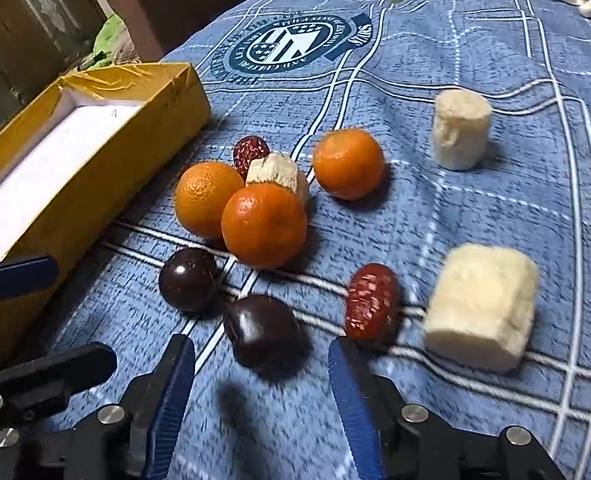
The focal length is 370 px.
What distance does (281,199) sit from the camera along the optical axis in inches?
5.68

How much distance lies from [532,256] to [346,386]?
0.095 meters

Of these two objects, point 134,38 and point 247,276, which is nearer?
point 247,276

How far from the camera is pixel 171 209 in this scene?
0.659 ft

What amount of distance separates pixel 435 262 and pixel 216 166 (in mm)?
103

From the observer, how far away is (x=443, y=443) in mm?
66

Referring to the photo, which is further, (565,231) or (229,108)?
(229,108)

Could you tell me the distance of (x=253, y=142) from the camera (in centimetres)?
18.9

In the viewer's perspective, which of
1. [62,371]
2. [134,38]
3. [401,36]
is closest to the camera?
[62,371]

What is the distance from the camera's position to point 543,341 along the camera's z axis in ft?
0.351

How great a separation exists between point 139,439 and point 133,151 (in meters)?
0.173

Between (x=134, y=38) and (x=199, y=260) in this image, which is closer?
(x=199, y=260)

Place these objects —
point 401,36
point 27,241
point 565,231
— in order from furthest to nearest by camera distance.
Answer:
point 401,36 > point 27,241 > point 565,231

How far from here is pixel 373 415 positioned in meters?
0.076

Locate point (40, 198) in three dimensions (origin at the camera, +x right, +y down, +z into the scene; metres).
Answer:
(-0.203, -0.035, 0.242)

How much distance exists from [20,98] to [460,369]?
10.739 feet

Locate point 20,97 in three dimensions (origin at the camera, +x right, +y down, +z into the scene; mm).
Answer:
(-2167, -1183, 2176)

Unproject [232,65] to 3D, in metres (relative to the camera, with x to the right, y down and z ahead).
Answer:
(-0.053, -0.158, 0.302)

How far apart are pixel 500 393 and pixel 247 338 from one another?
9.0 cm

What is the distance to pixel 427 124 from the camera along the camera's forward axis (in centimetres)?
19.0

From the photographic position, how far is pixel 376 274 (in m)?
0.127

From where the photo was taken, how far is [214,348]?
14.1 cm

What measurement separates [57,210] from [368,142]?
16.0cm
